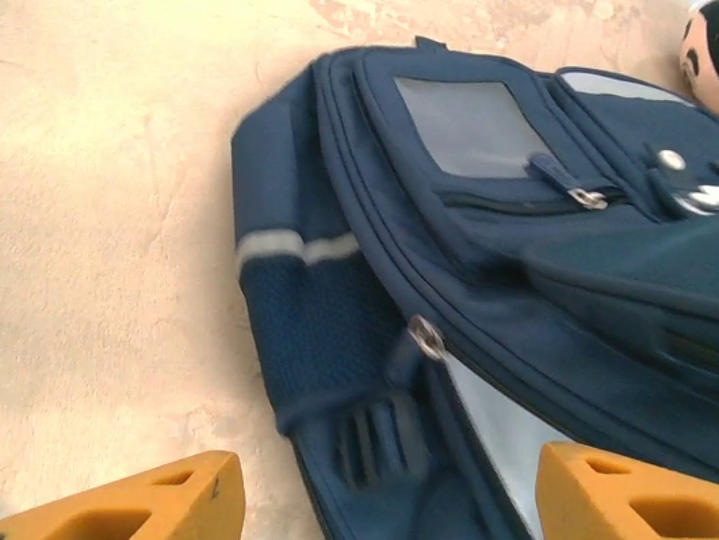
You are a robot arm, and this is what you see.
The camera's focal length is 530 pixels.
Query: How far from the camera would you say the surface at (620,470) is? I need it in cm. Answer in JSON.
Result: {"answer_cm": 7.6}
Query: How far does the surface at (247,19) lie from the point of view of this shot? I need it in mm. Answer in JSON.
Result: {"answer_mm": 334}
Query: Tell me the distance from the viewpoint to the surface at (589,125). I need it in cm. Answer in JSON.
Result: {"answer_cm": 28.8}
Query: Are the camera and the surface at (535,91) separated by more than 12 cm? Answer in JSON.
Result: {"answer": true}
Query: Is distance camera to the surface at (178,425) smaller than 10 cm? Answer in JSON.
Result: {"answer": false}
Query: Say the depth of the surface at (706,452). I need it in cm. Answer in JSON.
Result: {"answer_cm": 15.4}
